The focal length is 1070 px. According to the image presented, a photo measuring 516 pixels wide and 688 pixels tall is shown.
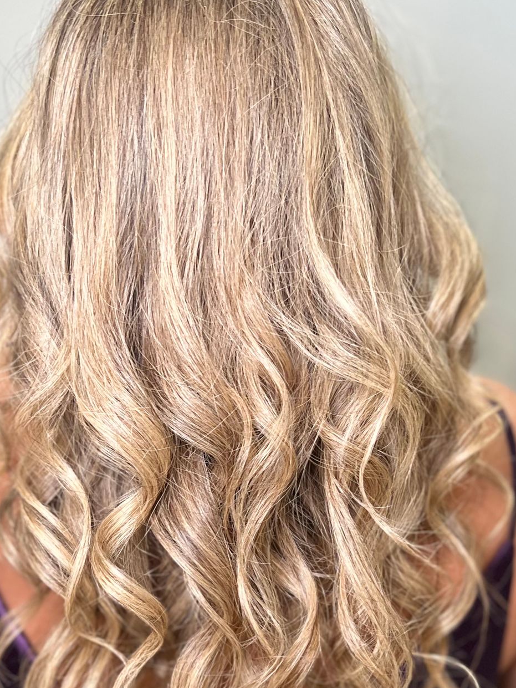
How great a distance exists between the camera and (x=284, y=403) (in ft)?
2.37

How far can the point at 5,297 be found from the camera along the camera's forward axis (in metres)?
0.83

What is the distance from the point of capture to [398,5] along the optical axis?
4.47 feet

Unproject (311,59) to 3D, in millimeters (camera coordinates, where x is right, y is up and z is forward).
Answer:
(35, 183, 711)

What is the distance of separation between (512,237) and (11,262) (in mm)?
861

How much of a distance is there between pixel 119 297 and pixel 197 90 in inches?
5.6

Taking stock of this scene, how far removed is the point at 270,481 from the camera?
74 centimetres

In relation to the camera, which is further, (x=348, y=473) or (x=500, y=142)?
(x=500, y=142)

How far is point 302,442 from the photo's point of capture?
75 centimetres

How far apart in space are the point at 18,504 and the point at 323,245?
30cm

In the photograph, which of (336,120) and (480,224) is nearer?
(336,120)

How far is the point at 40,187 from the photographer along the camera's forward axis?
731mm

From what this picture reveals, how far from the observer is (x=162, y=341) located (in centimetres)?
71

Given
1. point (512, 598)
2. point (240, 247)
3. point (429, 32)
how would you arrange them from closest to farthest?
point (240, 247), point (512, 598), point (429, 32)

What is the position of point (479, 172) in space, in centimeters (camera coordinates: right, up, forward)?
(29, 22, 143)

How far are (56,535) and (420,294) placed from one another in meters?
0.33

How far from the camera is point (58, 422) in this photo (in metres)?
0.75

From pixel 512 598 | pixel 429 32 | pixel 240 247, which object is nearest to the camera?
pixel 240 247

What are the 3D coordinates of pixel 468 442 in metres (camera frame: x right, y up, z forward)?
(0.16, -0.08, 0.81)

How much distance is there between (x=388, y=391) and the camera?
0.74 m

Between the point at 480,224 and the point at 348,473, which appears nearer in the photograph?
the point at 348,473

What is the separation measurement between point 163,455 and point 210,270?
0.43 ft

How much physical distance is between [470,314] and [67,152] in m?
0.34
